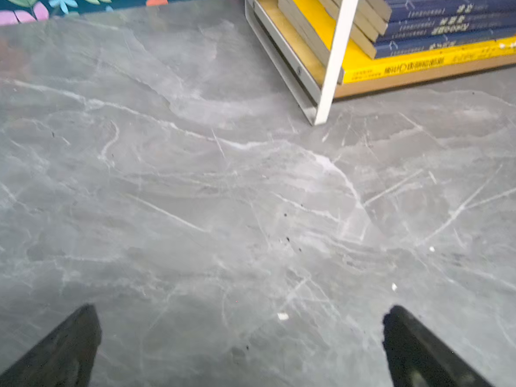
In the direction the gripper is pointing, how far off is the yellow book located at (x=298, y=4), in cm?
25.1
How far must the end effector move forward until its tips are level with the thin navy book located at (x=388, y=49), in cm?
18.3
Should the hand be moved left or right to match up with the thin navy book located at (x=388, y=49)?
right
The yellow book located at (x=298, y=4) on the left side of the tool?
No
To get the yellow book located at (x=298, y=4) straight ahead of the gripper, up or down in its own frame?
up
